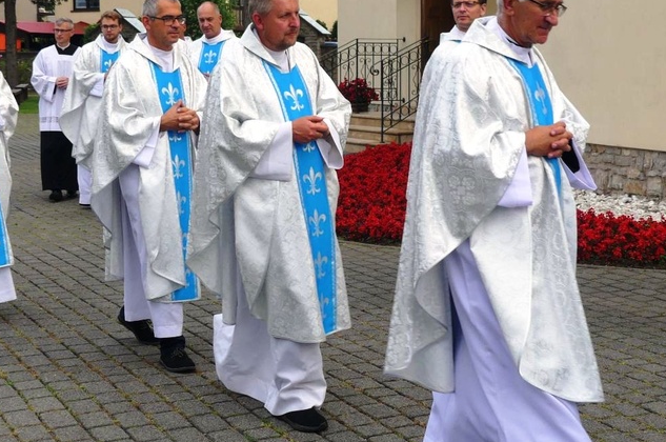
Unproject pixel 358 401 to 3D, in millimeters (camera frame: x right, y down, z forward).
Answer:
(125, 892, 6131)

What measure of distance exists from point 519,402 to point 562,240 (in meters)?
0.62

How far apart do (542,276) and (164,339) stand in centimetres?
288

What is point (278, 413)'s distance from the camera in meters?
5.83

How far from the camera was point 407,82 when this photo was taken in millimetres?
19083

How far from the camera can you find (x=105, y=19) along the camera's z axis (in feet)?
42.1

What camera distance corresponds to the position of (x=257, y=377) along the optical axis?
6218mm

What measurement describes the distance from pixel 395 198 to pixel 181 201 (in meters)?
5.43

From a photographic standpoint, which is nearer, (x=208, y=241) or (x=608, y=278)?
(x=208, y=241)

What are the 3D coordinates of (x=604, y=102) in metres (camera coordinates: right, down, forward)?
(2.88, -1.25, 13.18)

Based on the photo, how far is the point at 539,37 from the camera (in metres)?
4.67

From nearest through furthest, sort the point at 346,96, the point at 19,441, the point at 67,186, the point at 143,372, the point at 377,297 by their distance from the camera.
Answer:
the point at 19,441, the point at 143,372, the point at 377,297, the point at 67,186, the point at 346,96

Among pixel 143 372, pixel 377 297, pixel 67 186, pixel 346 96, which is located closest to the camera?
pixel 143 372

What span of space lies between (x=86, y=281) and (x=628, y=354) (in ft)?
14.0

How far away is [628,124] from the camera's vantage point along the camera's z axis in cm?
1280

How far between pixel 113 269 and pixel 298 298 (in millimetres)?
1938

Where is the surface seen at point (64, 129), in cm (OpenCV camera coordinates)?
(-289, -98, 1328)

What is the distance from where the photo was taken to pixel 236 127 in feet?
19.0

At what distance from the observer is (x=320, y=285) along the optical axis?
5899 mm

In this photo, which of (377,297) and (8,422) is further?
(377,297)

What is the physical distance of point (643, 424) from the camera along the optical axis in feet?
18.7

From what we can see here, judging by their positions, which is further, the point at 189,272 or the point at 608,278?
the point at 608,278

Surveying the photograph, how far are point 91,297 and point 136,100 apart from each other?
2.34 metres
